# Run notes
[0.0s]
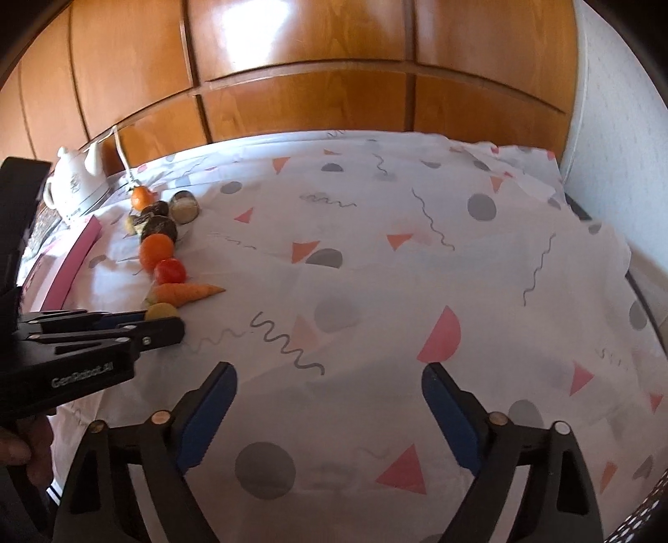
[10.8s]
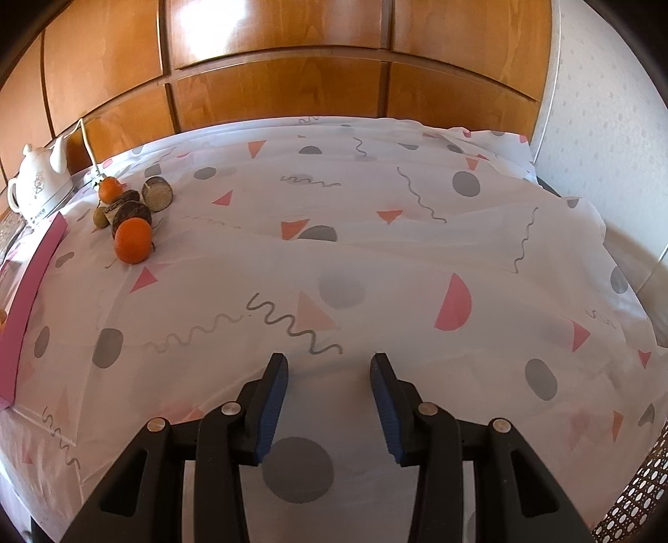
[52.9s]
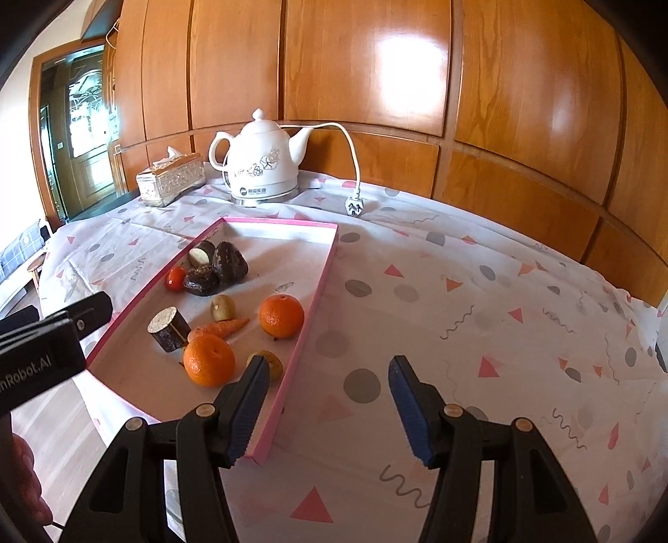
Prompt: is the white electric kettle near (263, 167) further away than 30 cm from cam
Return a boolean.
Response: true

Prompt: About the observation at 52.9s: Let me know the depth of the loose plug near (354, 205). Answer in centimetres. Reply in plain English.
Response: From the lens, the loose plug near (354, 205) is about 44 cm away.

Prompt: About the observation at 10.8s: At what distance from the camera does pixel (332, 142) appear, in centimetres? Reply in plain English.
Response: In camera coordinates, pixel (332, 142) has a depth of 29 cm.

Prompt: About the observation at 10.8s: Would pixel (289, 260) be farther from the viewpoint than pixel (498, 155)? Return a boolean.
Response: false

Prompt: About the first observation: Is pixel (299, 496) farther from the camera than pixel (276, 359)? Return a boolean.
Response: false

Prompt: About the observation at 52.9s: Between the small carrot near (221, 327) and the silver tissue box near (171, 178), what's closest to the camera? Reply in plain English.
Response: Measured from the camera, the closer of the small carrot near (221, 327) and the silver tissue box near (171, 178) is the small carrot.

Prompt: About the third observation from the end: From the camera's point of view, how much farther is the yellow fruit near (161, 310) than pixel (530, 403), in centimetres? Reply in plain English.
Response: Taking pixel (530, 403) as the reference, the yellow fruit near (161, 310) is farther away by 5 cm.

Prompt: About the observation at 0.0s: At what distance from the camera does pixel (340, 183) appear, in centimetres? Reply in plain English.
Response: The camera is separated from pixel (340, 183) by 29 cm.

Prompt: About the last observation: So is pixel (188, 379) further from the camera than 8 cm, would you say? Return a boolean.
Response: true

